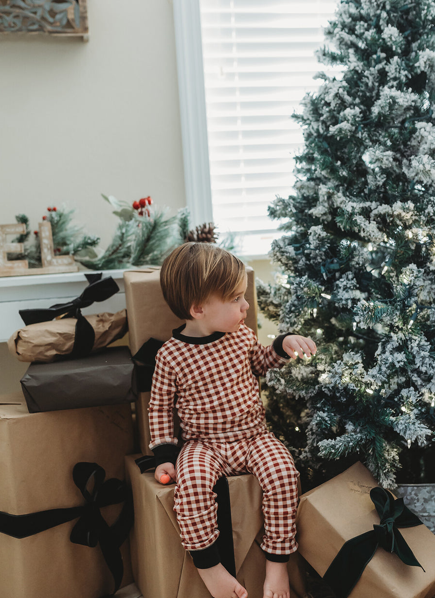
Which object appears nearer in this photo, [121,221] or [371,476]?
[371,476]

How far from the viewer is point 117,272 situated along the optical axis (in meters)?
1.49

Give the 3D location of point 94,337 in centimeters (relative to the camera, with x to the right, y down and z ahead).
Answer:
(-28, 9, 131)

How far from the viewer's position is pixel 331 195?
1.26 metres

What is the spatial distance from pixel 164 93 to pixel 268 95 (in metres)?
0.34

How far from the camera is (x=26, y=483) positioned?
1.21 meters

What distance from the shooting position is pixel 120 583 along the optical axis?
1.35 meters

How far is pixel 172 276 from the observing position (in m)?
1.19

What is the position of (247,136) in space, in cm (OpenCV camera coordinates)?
(10, -53, 185)

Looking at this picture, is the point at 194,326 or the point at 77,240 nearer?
the point at 194,326

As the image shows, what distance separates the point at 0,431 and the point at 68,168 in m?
0.86

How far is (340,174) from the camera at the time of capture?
125 centimetres

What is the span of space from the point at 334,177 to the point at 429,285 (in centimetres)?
32

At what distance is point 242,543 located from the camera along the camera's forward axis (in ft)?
3.73

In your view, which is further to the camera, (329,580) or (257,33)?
(257,33)

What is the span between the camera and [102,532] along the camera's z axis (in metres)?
1.27

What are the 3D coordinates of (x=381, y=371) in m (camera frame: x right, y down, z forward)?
(0.34, 0.15, 1.16)

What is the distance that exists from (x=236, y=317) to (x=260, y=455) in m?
0.29

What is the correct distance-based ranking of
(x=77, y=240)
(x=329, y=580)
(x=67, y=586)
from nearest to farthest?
(x=329, y=580), (x=67, y=586), (x=77, y=240)

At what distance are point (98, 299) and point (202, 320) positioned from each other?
11.2 inches

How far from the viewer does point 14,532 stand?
120 cm

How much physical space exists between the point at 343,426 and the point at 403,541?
1.02 ft

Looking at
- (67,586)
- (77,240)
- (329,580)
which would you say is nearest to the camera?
(329,580)
